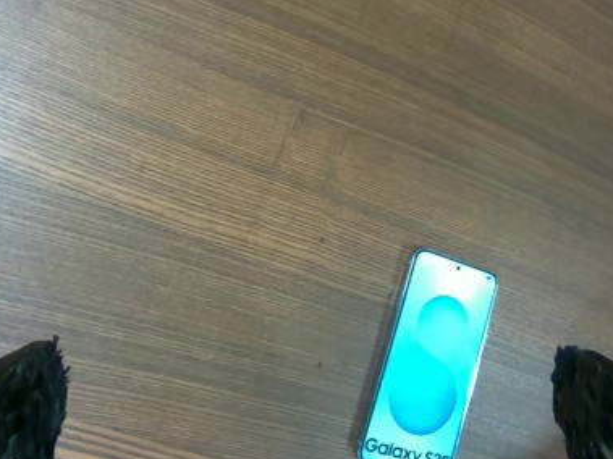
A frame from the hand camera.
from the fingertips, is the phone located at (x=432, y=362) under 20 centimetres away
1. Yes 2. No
2
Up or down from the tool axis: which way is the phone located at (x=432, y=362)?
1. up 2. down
2
